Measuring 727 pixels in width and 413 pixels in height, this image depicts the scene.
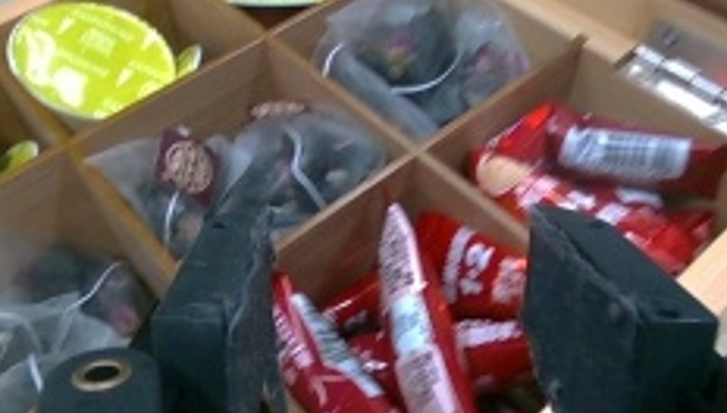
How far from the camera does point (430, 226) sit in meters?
0.183

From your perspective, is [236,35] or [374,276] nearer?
[374,276]

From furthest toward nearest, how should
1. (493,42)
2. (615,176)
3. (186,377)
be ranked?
(493,42)
(615,176)
(186,377)

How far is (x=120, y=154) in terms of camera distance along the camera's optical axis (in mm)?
178

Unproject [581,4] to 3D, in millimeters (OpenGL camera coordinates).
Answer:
(68, 64, -217)

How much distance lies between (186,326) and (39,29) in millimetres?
194

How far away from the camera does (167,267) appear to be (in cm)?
15.9

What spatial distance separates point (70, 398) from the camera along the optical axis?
0.198 feet

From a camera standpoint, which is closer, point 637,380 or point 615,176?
point 637,380

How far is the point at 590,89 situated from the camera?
0.692 ft

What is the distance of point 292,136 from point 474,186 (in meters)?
0.053

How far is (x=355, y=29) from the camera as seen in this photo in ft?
0.701

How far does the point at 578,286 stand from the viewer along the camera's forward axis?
0.081 meters

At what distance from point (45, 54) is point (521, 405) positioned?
0.591ft

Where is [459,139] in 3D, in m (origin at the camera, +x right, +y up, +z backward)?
(0.026, 0.019, -0.189)

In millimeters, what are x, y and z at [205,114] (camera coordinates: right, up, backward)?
(-49, 29, -211)

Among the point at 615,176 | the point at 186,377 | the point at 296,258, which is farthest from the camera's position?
the point at 615,176

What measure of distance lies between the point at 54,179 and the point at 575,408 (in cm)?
15.9

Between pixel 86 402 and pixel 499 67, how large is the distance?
0.586 feet

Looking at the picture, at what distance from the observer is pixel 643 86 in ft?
0.653

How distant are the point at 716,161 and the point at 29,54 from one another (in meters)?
0.209

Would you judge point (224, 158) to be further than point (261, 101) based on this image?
No

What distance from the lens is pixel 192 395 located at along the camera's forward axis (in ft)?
0.225
